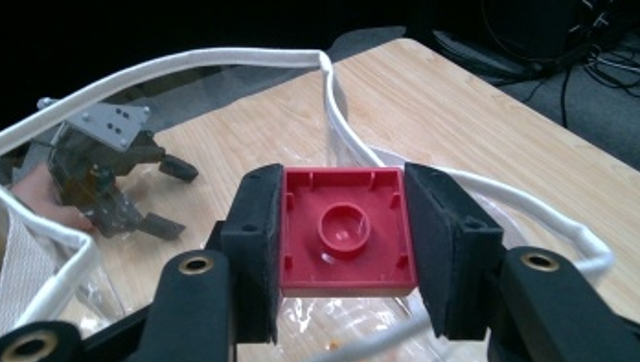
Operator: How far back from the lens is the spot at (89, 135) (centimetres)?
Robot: 32.2 centimetres
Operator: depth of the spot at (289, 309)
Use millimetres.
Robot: 351 millimetres
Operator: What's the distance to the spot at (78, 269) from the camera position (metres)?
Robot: 0.156 metres
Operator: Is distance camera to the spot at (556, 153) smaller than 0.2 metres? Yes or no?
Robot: no
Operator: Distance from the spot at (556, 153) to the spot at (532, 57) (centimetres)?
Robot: 130.0 centimetres
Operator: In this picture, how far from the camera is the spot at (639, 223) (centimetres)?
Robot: 39.8 centimetres
